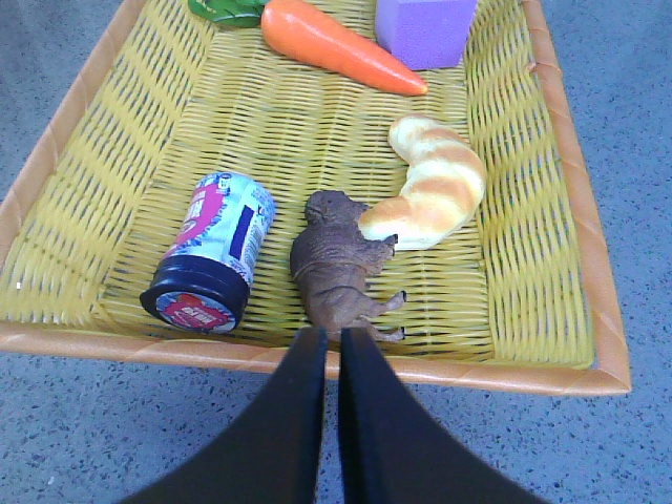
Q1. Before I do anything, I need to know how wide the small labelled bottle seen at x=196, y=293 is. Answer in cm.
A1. About 4.2 cm.

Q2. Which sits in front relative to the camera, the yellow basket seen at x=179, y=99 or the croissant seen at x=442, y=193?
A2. The croissant.

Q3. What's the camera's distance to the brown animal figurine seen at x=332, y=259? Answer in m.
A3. About 0.282 m.

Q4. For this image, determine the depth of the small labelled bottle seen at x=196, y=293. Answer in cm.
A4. About 24.2 cm.

